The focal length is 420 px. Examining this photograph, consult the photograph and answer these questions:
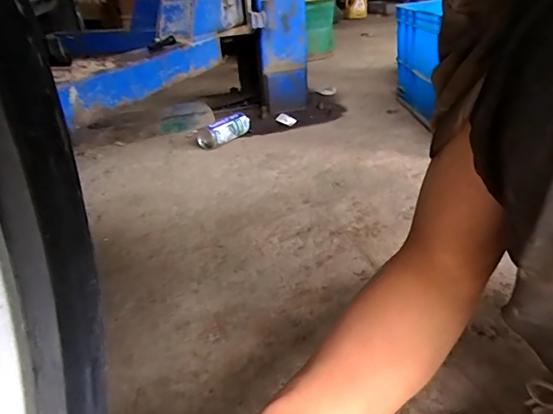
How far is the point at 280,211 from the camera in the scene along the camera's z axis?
83.2cm

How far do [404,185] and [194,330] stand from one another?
1.757 feet

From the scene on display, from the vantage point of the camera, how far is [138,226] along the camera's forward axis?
833mm

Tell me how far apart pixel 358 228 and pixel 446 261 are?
45.2 centimetres

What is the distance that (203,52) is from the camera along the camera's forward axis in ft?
3.66

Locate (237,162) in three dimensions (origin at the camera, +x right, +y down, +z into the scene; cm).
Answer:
(-10.2, -11.6, 109.6)

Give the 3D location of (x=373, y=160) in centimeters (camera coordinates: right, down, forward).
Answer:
(23.9, -11.6, 102.4)

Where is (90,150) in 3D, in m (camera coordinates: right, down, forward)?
(-0.561, -0.172, 1.269)

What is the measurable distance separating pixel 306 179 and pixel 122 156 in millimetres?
585

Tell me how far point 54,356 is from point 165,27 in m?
1.10

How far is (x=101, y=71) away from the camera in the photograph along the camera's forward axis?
2.493 feet

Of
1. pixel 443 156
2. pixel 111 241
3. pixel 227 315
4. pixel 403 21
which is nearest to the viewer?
pixel 443 156

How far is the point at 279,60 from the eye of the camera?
1.36 m

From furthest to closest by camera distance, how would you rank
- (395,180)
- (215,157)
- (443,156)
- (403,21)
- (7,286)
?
(403,21) → (215,157) → (395,180) → (443,156) → (7,286)

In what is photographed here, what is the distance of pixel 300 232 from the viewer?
751 millimetres

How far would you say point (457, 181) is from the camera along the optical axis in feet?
0.84

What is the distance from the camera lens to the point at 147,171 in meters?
1.07

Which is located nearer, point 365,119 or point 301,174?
point 301,174

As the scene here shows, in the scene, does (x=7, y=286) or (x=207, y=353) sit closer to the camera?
(x=7, y=286)

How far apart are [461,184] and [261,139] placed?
3.371ft

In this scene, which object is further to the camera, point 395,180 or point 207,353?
point 395,180

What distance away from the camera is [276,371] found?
49.3 cm

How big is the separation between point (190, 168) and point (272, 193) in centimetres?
28.7
